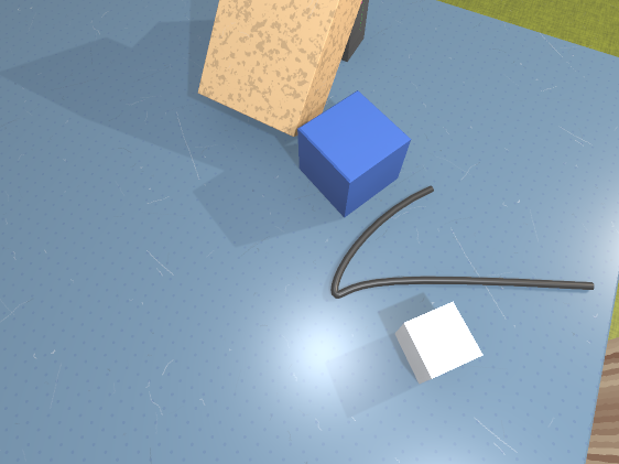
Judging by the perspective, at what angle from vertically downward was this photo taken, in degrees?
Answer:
23
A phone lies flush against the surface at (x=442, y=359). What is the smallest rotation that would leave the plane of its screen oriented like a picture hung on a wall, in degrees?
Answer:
90
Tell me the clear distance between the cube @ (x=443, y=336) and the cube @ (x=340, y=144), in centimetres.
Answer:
8.8
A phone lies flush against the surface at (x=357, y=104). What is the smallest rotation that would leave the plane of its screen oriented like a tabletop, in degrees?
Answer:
0
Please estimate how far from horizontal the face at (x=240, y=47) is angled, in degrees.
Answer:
48
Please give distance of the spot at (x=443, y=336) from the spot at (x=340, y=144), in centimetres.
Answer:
13.4
